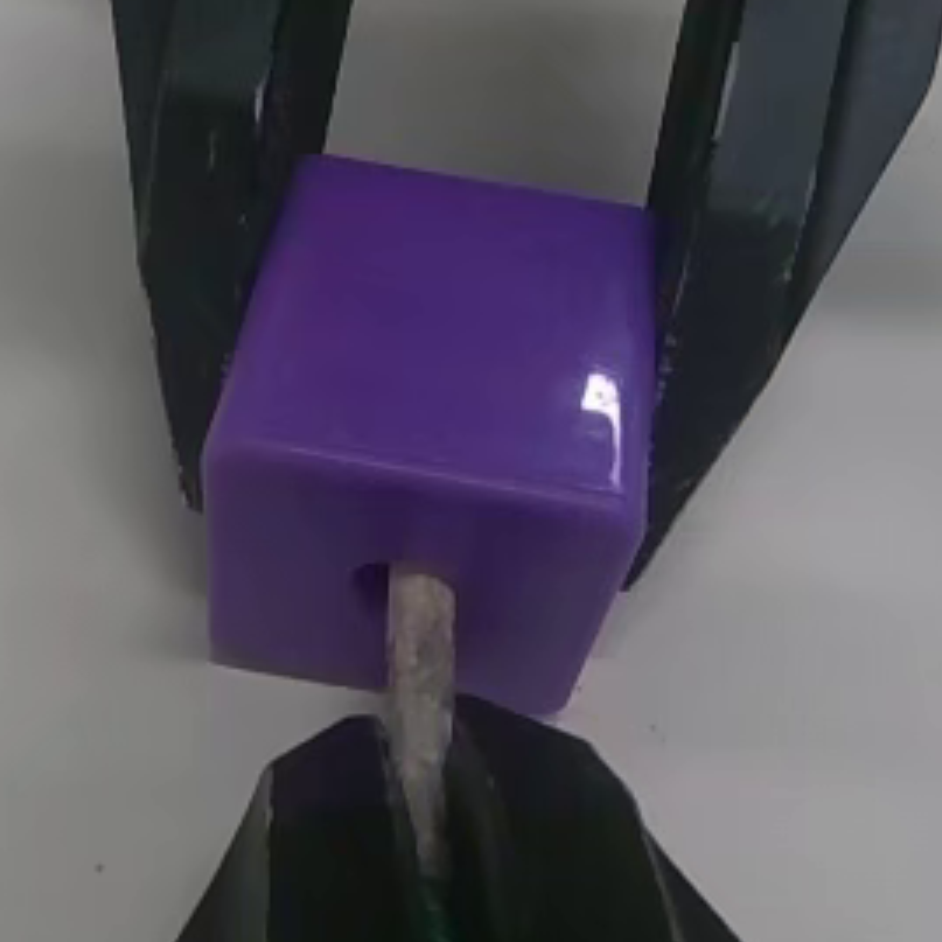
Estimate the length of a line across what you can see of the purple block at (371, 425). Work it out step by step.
Real size: about 2.8 cm
Opposite edges: (223, 402), (645, 470)
Size in the image = sqrt((645 - 223)^2 + (470 - 402)^2) = 427 px
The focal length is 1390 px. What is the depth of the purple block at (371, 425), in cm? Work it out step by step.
Distance = focal length * real size / size in the image = 1390 * 2.8 / 427 = 9.1 cm
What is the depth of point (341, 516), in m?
0.092
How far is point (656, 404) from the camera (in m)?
0.101
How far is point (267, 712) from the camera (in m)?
0.109
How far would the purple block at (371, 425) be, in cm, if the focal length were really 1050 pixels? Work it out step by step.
Distance = focal length * real size / size in the image = 1050 * 2.8 / 427 = 6.9 cm
